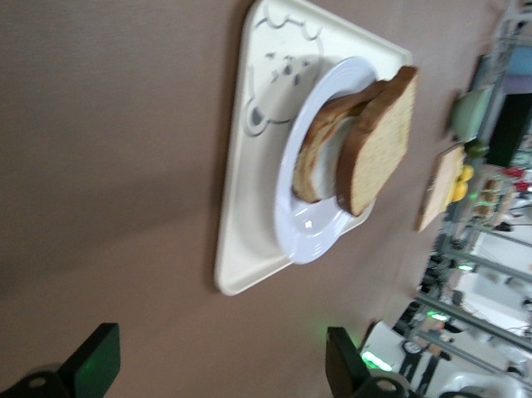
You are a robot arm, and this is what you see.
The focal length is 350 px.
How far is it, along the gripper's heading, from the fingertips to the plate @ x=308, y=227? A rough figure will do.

Moving straight along its axis, the tool tip reaches the level of the plate @ x=308, y=227 after 24 cm.

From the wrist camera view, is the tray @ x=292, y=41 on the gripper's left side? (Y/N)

N

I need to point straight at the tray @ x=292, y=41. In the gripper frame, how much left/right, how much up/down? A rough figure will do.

The in-plane displacement from the gripper axis to the tray @ x=292, y=41 amounts to 5 cm to the right and 20 cm up.

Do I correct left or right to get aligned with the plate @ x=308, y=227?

The lateral correction needed for the plate @ x=308, y=227 is to the right.

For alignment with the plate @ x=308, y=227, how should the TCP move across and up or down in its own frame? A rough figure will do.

To line the gripper up with the plate @ x=308, y=227 in its own frame, it should move 8 cm to the right and 2 cm up.

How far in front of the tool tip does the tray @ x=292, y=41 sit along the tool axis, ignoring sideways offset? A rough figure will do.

Along where the gripper points, the separation between its tips and the tray @ x=292, y=41 is 16 cm.

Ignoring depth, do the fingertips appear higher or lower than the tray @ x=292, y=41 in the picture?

The fingertips are lower in the picture.

